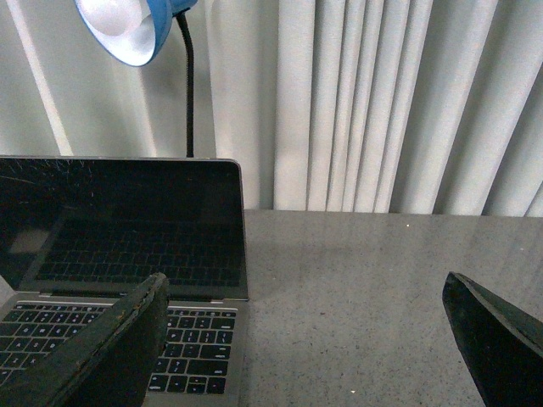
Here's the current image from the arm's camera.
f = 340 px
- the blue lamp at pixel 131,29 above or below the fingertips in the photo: above
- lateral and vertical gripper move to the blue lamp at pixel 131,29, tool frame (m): left by 0.15, up by 0.06
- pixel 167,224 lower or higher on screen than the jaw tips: higher
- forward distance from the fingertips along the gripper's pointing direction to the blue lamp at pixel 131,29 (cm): 31
